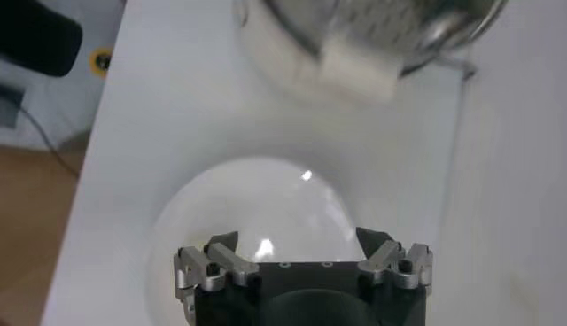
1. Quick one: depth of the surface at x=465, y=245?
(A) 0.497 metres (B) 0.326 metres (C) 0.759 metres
(A)
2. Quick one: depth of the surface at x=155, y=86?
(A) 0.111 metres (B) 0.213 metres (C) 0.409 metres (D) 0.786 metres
(C)
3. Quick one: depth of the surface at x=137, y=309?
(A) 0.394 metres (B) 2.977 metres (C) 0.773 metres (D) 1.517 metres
(A)
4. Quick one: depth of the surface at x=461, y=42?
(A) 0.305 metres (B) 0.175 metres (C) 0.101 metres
(A)
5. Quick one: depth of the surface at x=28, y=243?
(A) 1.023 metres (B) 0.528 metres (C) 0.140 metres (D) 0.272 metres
(A)
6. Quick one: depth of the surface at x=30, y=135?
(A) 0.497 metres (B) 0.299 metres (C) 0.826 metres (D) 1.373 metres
(C)
